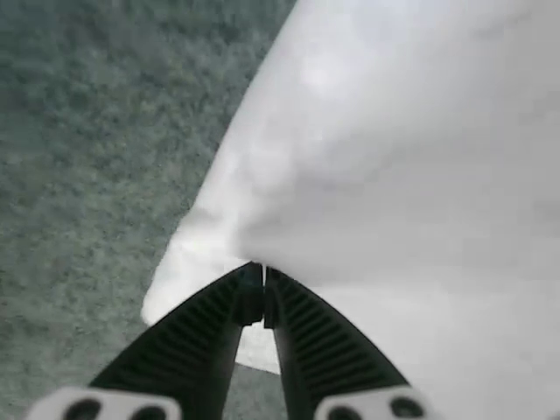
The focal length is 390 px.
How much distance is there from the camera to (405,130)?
130 mm

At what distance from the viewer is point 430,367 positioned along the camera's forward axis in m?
0.177

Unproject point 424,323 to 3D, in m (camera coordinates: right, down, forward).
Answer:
(0.057, 0.047, 0.166)

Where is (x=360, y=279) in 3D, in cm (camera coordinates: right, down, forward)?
(2.7, 2.6, 14.9)

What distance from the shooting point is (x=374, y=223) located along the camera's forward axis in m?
0.143

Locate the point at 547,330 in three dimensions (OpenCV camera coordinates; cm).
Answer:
(11.0, 5.1, 16.8)

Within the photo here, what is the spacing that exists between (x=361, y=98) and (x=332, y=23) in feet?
0.077

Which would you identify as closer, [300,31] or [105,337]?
[300,31]

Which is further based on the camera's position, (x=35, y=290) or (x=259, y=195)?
(x=35, y=290)

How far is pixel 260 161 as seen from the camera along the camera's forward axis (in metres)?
0.127

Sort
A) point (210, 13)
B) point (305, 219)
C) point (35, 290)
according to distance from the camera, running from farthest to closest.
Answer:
point (35, 290)
point (305, 219)
point (210, 13)

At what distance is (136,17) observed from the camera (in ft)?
0.382

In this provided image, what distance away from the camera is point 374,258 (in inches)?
5.80

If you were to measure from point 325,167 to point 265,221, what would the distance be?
2.8 centimetres

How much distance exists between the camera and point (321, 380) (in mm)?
84

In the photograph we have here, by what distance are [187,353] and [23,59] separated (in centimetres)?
10.5

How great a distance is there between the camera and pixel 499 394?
0.603 feet

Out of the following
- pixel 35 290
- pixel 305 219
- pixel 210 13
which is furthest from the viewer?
pixel 35 290

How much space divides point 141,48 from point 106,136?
0.032m

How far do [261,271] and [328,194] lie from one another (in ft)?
0.112

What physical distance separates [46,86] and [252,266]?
0.088m

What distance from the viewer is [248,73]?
0.404 ft
